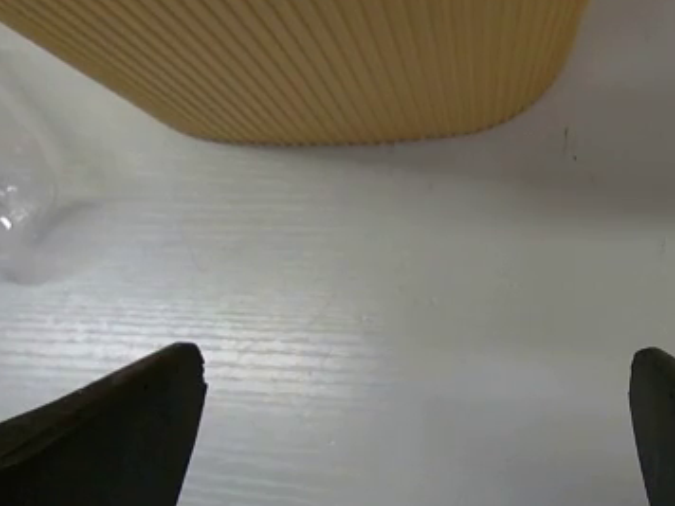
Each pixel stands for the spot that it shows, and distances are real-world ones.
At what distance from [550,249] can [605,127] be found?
54mm

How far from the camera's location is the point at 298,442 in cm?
28.9

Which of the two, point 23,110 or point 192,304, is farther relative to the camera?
point 23,110

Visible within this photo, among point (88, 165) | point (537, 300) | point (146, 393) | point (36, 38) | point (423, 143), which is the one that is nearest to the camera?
point (146, 393)

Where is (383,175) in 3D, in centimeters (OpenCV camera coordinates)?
(1.9, -3.1, 30.3)

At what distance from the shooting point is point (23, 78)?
1.134 feet

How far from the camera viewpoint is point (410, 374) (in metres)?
0.285

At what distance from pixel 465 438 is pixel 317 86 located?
139 mm

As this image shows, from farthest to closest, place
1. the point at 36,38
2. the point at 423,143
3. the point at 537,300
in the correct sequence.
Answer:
the point at 423,143 > the point at 537,300 > the point at 36,38

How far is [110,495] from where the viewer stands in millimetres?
115

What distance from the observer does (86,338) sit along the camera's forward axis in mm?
316

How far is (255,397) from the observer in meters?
0.296

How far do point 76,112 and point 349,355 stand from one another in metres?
0.159

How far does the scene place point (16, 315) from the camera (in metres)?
0.324

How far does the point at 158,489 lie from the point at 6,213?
23.6cm

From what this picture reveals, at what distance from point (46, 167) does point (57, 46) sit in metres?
0.112

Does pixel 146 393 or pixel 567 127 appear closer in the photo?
pixel 146 393

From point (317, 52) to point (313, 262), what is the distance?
0.358 ft

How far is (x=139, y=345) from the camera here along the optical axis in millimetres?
310

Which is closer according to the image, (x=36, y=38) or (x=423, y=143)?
(x=36, y=38)

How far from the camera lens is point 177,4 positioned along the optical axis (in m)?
0.185

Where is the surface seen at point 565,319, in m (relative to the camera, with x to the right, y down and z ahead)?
(0.088, 0.025, 0.276)

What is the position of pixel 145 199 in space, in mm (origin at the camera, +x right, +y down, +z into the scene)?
(-78, -22, 322)
